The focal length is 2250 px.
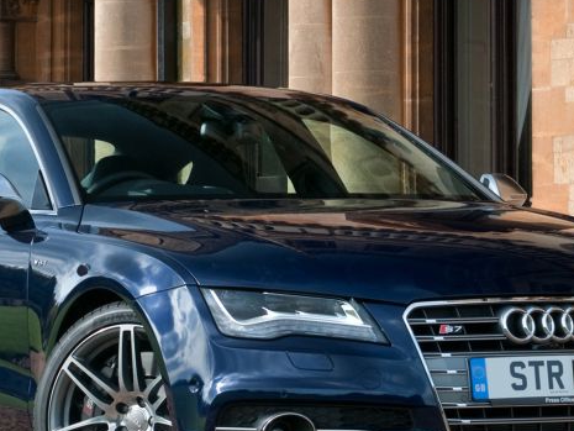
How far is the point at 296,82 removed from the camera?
15.9 m

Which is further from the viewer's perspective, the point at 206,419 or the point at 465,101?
the point at 465,101

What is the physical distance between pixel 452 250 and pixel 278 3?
15539mm

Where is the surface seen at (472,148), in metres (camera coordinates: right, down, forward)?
(1.55, -0.56, 18.95)

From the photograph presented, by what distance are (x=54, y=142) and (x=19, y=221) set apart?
1.10ft

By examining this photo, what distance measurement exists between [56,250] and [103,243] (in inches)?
10.1

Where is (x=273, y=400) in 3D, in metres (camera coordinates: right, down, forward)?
(-0.04, 0.49, 5.99)

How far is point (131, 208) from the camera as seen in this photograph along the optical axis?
676 centimetres

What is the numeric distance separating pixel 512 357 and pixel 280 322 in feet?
2.10

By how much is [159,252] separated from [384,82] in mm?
9219

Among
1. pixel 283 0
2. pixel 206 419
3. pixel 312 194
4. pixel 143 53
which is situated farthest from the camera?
pixel 283 0

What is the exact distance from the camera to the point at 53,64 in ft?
82.1

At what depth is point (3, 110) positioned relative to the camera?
753cm

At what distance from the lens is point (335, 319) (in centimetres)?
601

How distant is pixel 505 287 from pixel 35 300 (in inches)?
59.4

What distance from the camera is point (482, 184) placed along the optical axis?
767 cm

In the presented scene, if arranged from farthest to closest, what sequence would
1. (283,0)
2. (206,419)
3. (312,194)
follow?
(283,0) > (312,194) > (206,419)

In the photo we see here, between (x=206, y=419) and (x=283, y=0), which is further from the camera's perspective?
(x=283, y=0)

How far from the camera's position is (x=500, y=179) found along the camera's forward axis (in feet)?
24.9

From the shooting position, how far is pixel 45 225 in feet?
22.7

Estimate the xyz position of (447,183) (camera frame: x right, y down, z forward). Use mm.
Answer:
(545, -109, 7673)

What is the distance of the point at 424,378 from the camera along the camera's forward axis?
600 cm

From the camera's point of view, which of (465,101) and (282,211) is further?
(465,101)
